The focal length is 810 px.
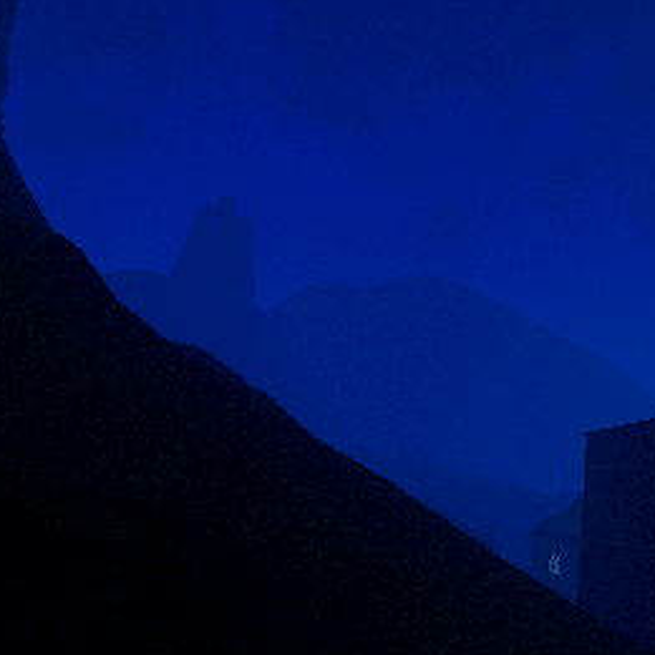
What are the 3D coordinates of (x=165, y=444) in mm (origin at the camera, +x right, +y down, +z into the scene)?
(-5098, 3644, 25616)

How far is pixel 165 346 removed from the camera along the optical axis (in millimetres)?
30653

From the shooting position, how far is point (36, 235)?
27.8m

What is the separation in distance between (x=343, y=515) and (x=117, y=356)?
29.7ft

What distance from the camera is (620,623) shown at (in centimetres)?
4925

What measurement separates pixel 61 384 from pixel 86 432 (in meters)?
1.80

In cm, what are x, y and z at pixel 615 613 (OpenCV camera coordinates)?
(1426, 1437, 5006)

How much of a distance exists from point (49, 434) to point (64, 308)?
4.81 m

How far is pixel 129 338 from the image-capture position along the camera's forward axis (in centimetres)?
2891

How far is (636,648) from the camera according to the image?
28.8m

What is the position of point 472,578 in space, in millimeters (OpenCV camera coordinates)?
(4130, 7542, 28534)

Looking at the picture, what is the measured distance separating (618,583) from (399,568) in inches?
1070

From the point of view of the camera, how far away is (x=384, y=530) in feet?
95.7

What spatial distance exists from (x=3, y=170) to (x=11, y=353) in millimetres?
19351

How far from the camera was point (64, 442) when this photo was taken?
23.7m

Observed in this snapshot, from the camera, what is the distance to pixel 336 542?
81.8ft

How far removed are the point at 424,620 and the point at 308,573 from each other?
3.89 metres

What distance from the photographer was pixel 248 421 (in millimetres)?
29831
